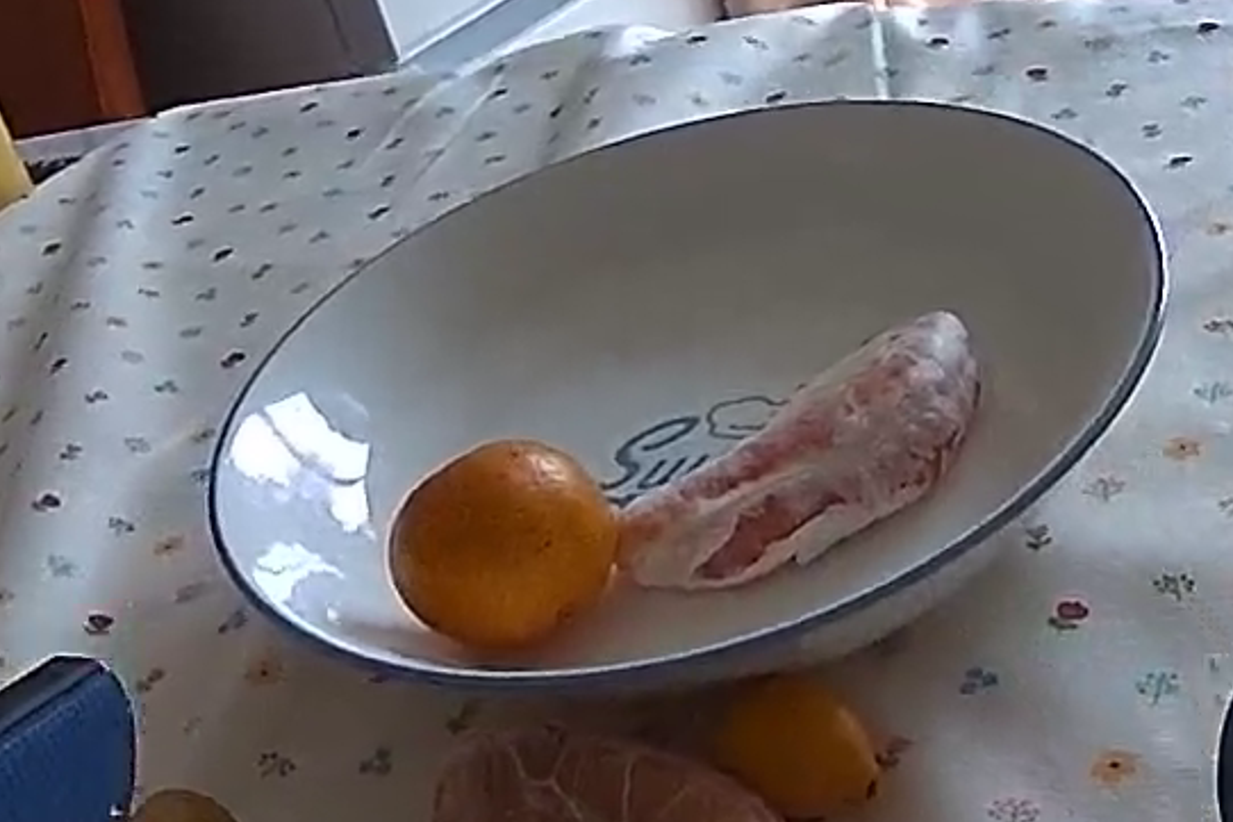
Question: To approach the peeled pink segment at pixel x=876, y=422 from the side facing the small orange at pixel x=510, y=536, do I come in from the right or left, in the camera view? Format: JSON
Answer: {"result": "left"}

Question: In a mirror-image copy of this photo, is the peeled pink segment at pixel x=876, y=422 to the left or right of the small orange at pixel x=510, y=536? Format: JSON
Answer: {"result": "left"}

